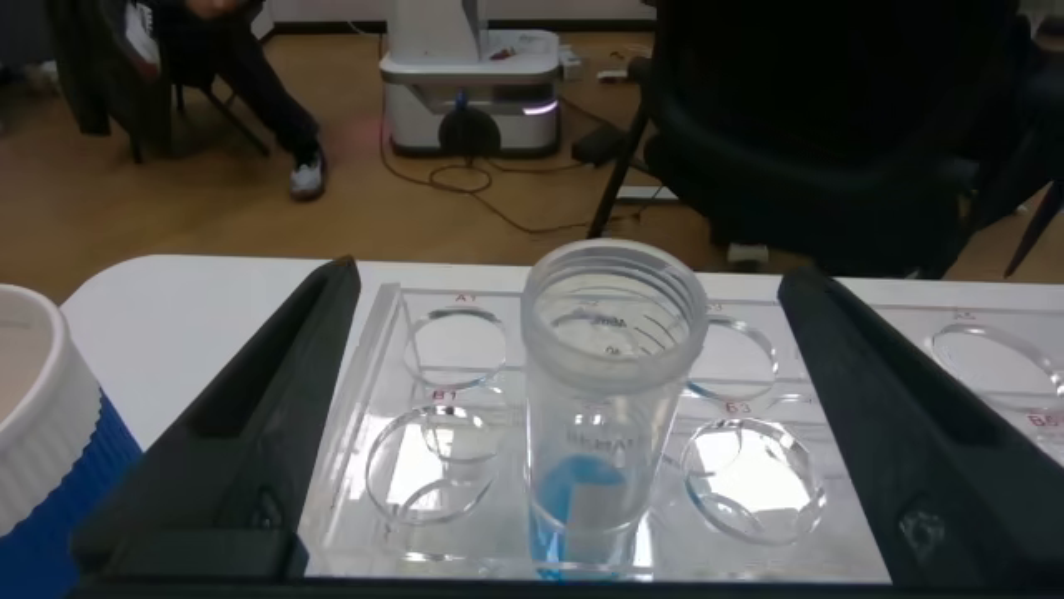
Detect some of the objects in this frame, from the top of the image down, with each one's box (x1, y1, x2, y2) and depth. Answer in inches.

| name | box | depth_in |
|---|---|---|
| black chair | [589, 0, 1064, 278] | 25.7 |
| white mobile robot base | [379, 0, 560, 158] | 65.8 |
| blue and white cup | [0, 285, 141, 597] | 4.8 |
| clear acrylic rack | [301, 285, 1064, 582] | 7.4 |

